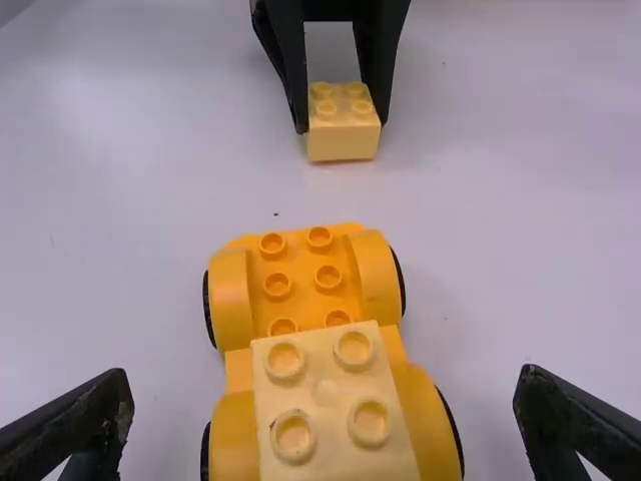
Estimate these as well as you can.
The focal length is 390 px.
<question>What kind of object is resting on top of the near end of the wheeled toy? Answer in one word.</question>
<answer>Brick</answer>
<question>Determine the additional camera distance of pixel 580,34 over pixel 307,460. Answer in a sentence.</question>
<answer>The gap is 19.0cm.</answer>
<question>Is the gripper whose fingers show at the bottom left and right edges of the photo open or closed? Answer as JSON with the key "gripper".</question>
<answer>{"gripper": "open"}</answer>
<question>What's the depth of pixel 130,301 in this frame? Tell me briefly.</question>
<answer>Around 14.6cm.</answer>
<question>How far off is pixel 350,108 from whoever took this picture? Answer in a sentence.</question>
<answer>It's roughly 18.0cm from the lens.</answer>
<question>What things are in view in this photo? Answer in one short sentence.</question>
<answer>A yellow-orange toy car, two pale yellow toy bricks and black gripper fingers are in view on a pale surface.</answer>
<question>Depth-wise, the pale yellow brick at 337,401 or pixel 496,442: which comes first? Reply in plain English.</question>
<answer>The pale yellow brick at 337,401, by the look of it.</answer>
